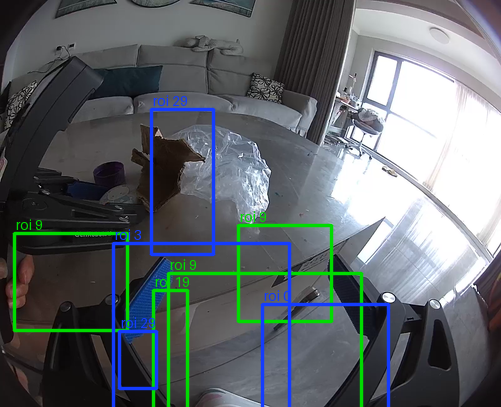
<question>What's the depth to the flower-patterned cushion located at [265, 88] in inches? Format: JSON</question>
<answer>{"result_in": 68.7}</answer>
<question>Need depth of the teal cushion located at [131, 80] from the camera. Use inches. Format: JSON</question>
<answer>{"result_in": 41.7}</answer>
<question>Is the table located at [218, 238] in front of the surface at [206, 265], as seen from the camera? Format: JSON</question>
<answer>{"result": false}</answer>
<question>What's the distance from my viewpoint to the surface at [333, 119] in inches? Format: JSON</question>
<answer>{"result_in": 114.4}</answer>
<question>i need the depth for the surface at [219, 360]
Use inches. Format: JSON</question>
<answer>{"result_in": 14.4}</answer>
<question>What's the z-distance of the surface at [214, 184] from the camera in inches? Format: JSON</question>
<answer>{"result_in": 7.0}</answer>
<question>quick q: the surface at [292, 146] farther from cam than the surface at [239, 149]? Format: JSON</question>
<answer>{"result": true}</answer>
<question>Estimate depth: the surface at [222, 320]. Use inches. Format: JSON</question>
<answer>{"result_in": 7.1}</answer>
